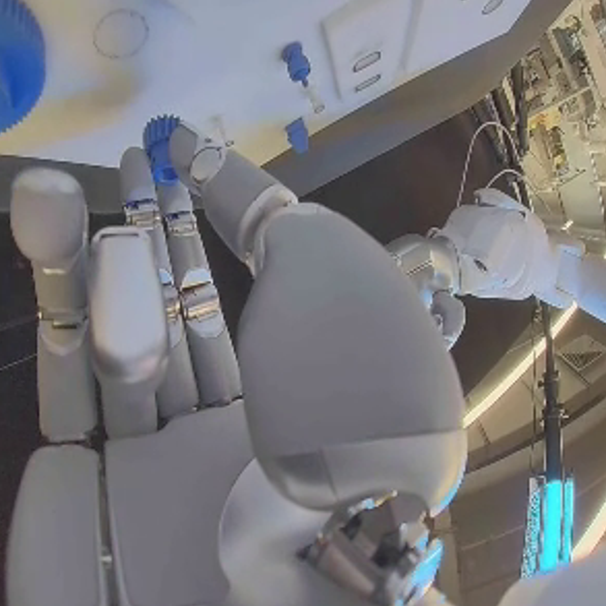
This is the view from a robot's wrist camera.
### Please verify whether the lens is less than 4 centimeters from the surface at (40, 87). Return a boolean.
false

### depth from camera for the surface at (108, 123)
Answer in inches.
Roughly 5 inches from the viewpoint.

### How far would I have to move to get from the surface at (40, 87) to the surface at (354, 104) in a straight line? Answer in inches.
About 11 inches apart.

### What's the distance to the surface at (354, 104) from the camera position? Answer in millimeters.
Depth: 267 millimeters.

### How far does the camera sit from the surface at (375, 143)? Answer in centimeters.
It's about 50 centimeters away.

